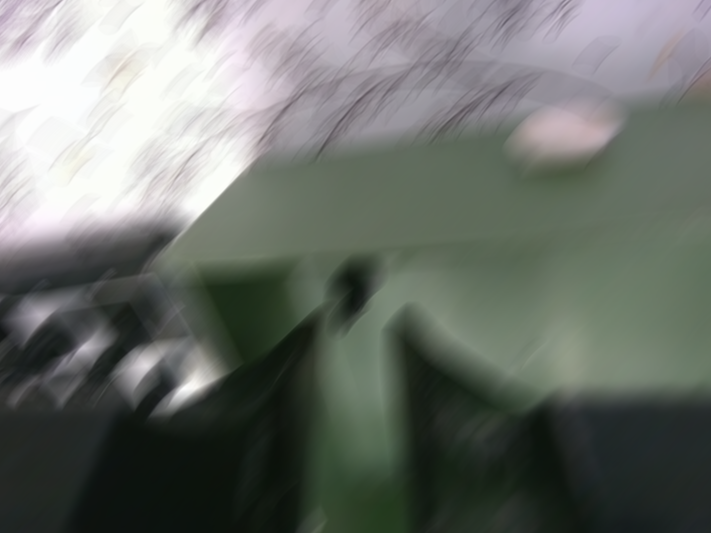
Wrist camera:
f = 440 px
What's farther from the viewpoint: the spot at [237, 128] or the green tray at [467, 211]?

spot at [237, 128]

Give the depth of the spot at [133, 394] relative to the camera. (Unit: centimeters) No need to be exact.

20

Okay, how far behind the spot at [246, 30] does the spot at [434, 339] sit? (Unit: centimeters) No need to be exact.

6

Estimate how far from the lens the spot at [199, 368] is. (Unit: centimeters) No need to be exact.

18

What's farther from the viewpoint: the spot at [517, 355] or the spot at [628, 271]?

spot at [517, 355]

